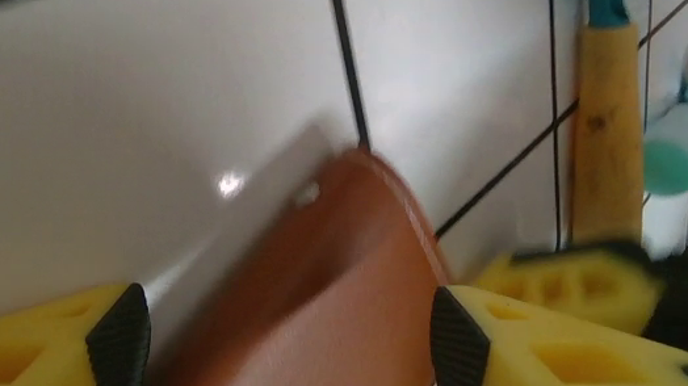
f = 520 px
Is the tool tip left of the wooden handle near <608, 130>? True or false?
true
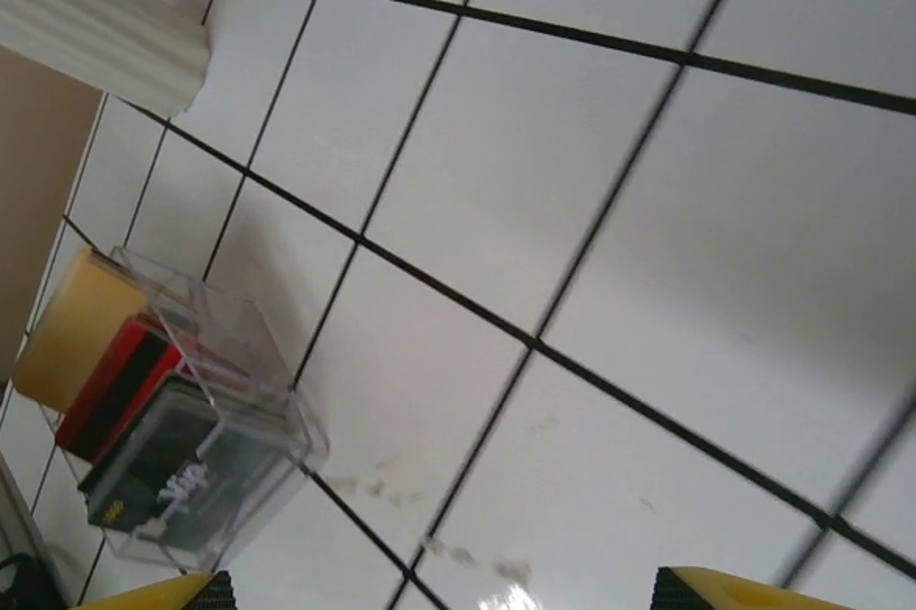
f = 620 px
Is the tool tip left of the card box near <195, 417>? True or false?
false
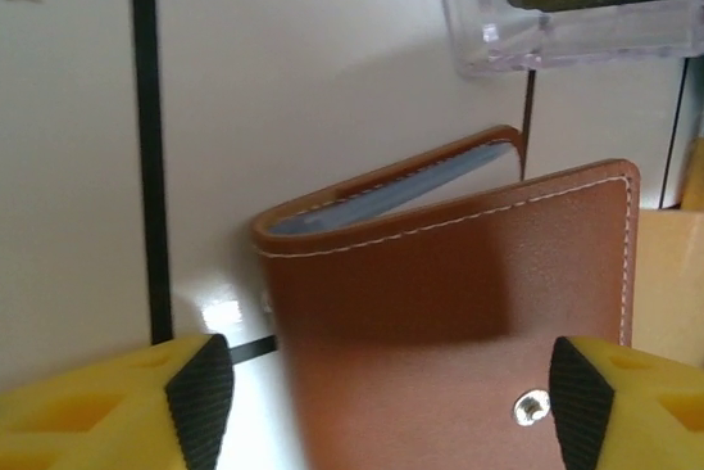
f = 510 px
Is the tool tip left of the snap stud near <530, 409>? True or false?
true
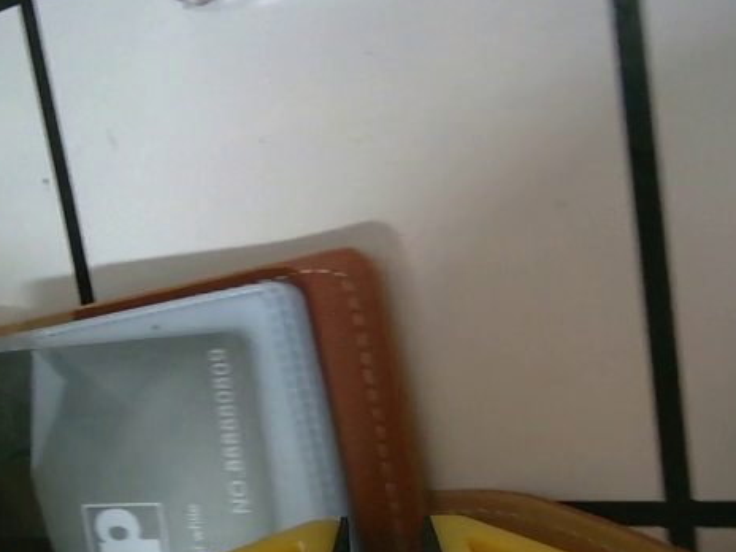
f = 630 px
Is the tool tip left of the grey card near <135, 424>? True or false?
false
